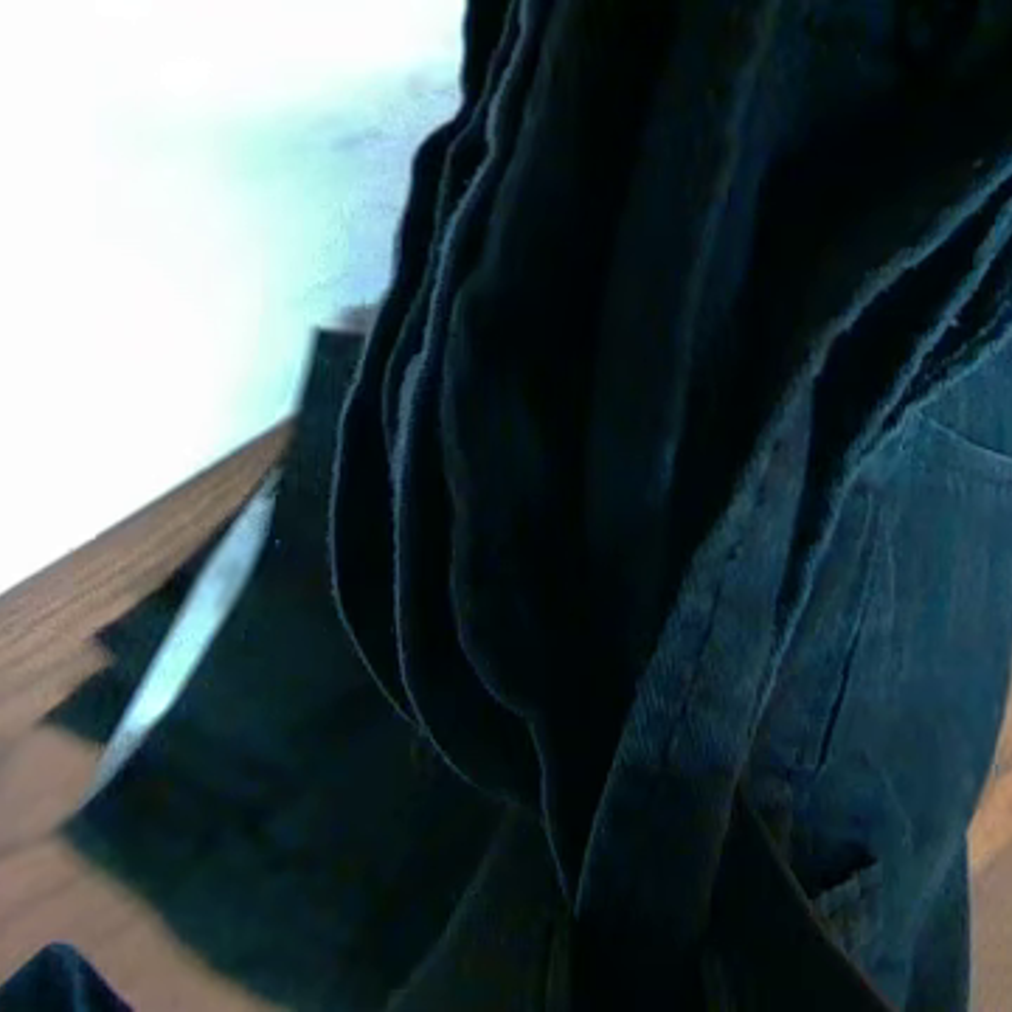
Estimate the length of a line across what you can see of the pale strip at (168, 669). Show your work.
True size ≈ 15.2 cm
Edges: (95, 796), (280, 478)
Apparent size = √((280 − 95)² + (796 − 478)²) = 368 px
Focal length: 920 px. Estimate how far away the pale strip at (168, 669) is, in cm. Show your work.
Depth = focal length × true size ÷ apparent size = 920 × 15.2 ÷ 368 = 38.0 cm
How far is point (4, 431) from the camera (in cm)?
34.0
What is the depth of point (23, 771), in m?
0.38
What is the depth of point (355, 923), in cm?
34.9
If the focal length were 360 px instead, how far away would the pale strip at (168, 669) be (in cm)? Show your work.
Depth = focal length × true size ÷ apparent size = 360 × 15.2 ÷ 368 = 14.9 cm
